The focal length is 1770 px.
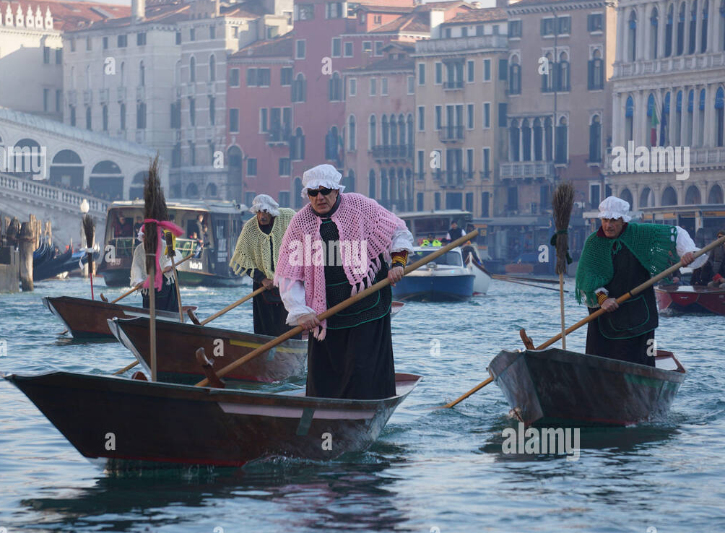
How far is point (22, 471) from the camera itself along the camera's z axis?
35.3ft

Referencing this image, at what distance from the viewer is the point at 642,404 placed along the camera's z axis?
12491mm

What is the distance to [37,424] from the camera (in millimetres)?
13043

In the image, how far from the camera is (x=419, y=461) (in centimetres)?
1131

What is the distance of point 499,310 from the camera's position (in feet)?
107

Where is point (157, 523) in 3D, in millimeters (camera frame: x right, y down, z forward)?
(-1051, 1313, 8997)

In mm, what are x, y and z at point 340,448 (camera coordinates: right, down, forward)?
(-133, 1098, 10620)

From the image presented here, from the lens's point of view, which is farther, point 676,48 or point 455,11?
point 455,11

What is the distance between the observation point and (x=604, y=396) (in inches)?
476

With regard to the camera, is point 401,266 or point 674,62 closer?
point 401,266

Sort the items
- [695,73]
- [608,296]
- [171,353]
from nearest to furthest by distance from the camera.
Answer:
[608,296]
[171,353]
[695,73]

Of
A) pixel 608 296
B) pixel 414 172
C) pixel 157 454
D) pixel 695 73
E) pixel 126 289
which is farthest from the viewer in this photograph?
pixel 414 172

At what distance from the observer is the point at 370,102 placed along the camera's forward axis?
7780cm

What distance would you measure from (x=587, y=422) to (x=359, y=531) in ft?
12.1

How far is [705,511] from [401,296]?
86.8ft

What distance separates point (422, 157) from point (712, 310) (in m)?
47.6

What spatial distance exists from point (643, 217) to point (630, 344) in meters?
42.6

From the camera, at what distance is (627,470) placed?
35.9 feet

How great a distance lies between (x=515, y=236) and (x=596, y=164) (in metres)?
4.55

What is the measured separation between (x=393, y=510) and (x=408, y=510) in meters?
0.09

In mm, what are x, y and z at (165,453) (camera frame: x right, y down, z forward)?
(-1108, 1047, 9874)

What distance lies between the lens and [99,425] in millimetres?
9706

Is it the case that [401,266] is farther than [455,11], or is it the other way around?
[455,11]
